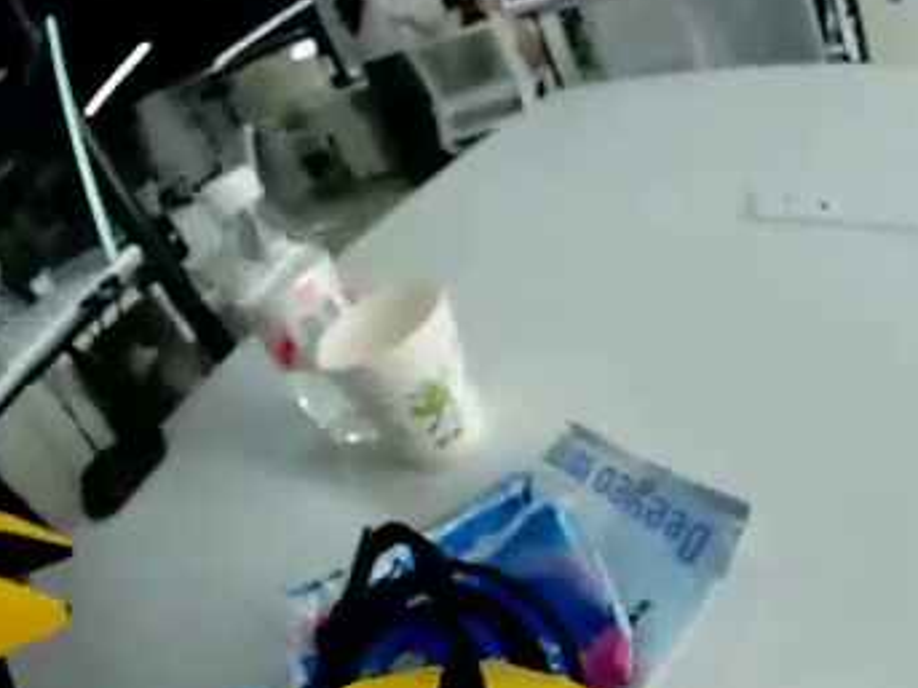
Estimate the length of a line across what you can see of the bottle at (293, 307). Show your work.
Actual size ≈ 5.8 cm
Edges: (250, 331), (342, 281)
Size in the image = √((342 − 250)² + (331 − 281)²) = 105 px
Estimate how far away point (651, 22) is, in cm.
80.8
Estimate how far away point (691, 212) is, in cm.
41.0
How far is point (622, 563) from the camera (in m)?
0.209
